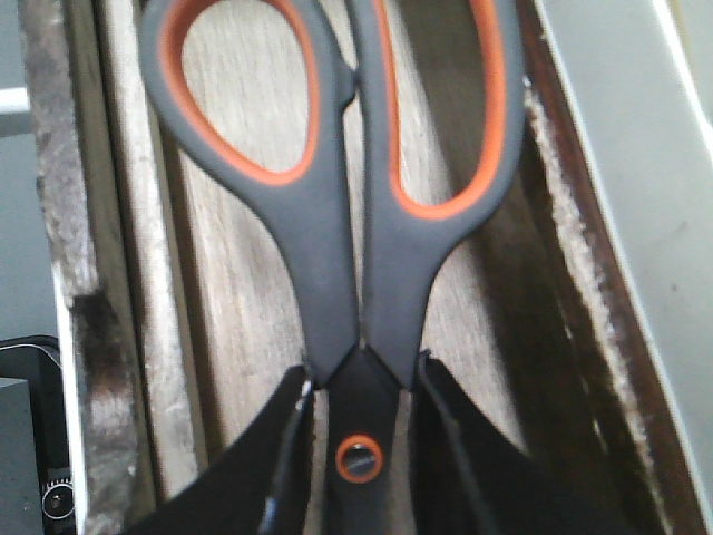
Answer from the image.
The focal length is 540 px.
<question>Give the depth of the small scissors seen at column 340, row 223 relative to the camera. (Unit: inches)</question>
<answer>3.8 inches</answer>
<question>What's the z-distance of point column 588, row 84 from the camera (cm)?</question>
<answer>10.8 centimeters</answer>
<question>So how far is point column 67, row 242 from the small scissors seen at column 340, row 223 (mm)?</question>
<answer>54 millimeters</answer>
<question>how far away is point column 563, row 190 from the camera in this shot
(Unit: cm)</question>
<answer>11.2 centimeters</answer>
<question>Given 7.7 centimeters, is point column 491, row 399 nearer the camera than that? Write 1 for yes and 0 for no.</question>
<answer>0</answer>
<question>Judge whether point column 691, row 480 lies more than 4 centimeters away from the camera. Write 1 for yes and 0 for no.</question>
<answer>1</answer>
